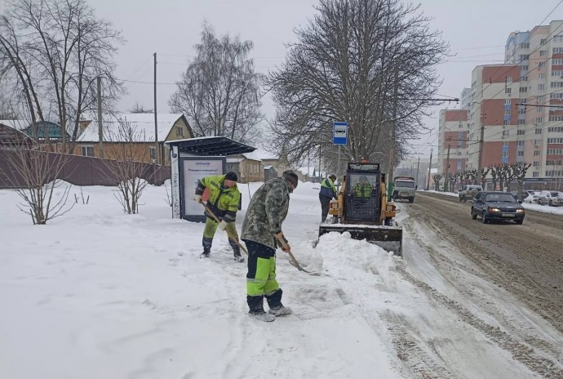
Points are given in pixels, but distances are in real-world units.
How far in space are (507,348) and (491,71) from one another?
84775 millimetres

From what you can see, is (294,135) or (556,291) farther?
(294,135)

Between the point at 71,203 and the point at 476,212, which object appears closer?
the point at 71,203

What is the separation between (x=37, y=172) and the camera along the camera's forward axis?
8383 mm

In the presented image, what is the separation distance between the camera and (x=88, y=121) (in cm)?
3556

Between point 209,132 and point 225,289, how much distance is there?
33773mm

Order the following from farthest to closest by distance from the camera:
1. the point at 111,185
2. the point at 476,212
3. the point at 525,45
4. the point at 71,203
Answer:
the point at 525,45 → the point at 111,185 → the point at 476,212 → the point at 71,203

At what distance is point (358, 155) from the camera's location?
63.2 ft

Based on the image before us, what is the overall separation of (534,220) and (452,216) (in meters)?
3.53

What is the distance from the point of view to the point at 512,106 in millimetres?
73625

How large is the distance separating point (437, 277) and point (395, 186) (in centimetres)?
2498

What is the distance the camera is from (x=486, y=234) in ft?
40.6

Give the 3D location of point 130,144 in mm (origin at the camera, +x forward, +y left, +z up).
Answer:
(11406, 4490, 1343)

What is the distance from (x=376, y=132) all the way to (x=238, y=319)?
1713 centimetres

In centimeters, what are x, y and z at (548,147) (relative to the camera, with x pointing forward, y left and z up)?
(6919, -4809, 756)

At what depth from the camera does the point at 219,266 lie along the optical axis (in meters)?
6.19

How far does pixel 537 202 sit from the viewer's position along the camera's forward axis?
116 ft

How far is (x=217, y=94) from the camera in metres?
35.5

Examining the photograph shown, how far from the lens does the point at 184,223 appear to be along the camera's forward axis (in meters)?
10.2

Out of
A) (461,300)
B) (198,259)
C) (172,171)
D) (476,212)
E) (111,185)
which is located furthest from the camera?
(111,185)

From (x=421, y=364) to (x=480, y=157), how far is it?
38.2m

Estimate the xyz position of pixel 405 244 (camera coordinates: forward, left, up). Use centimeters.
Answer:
(995, -322, -143)

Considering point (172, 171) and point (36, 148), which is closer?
point (36, 148)
